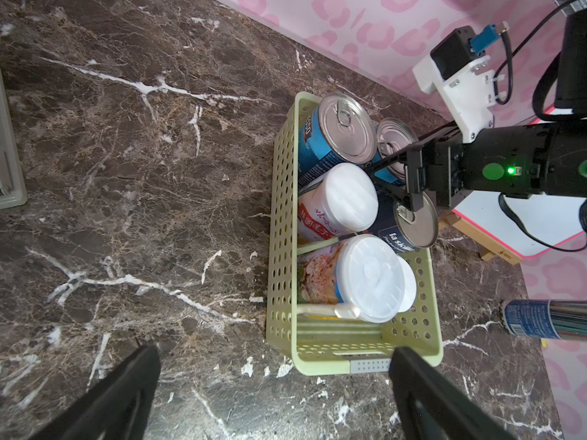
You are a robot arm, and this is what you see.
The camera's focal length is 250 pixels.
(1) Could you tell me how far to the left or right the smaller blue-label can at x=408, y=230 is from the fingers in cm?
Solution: right by 15.5
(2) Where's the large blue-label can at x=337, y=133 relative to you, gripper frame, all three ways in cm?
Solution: right by 6.9, up by 4.5 and forward by 21.7
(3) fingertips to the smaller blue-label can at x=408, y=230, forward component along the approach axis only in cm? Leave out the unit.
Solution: 18.7
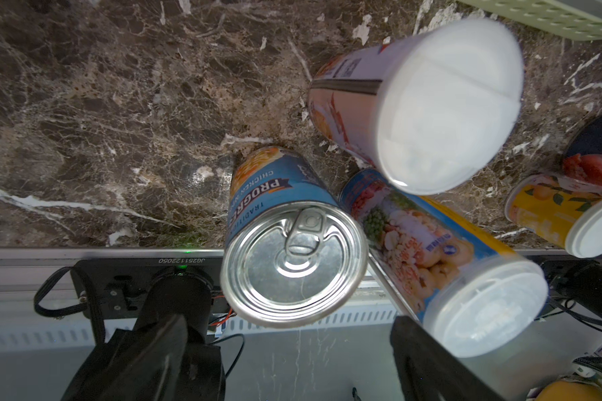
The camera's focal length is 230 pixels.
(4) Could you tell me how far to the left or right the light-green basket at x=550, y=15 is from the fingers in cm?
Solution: right by 23.8
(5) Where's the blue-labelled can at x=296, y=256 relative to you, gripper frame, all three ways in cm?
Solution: right by 0.5, up by 0.4 and forward by 3.8
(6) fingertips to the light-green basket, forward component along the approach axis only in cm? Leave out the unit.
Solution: 18.9
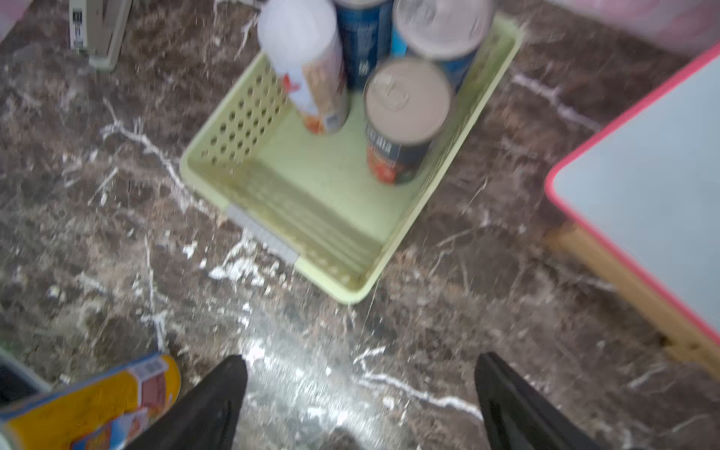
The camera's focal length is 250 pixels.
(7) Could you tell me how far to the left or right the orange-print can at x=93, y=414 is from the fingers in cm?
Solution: left by 21.2
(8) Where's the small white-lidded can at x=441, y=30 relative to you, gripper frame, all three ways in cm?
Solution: right by 7.1, up by 13.1 and forward by 20.3
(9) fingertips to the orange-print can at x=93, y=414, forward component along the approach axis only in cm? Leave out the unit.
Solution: 5.3
